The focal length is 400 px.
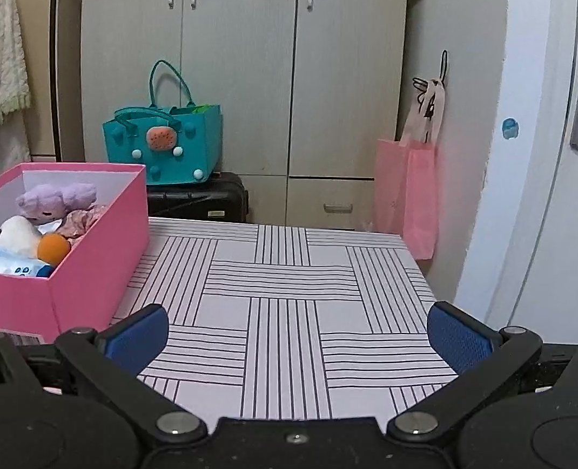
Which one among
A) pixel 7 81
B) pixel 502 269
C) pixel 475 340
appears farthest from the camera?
pixel 7 81

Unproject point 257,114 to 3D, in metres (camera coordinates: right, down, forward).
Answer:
(-0.099, -0.372, 1.215)

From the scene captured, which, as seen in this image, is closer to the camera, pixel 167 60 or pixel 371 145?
pixel 167 60

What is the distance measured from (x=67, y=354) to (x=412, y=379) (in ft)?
1.07

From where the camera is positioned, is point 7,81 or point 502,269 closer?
point 502,269

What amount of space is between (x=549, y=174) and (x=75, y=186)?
0.76 m

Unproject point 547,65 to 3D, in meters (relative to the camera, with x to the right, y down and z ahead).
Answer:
(0.451, -0.291, 0.551)

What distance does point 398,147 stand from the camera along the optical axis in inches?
39.33

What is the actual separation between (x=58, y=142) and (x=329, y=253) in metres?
0.89

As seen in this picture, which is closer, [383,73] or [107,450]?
[107,450]

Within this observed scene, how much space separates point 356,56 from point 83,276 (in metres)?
1.09

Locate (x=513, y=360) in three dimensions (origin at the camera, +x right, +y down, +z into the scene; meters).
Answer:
(0.049, 0.028, 0.076)

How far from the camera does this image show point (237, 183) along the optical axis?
3.916ft

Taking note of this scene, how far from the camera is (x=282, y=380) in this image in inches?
13.00

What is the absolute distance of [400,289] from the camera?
0.48m

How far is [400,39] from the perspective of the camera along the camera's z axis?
1131 mm

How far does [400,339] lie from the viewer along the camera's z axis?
390 millimetres

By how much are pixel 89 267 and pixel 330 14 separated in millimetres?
1081

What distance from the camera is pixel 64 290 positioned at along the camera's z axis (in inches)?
10.70

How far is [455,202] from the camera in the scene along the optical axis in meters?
0.80

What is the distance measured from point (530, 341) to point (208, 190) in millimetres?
1074

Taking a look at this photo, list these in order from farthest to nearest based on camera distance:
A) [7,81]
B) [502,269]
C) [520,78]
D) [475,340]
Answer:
[7,81] > [502,269] > [520,78] > [475,340]

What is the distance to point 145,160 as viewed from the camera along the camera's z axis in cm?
106.0
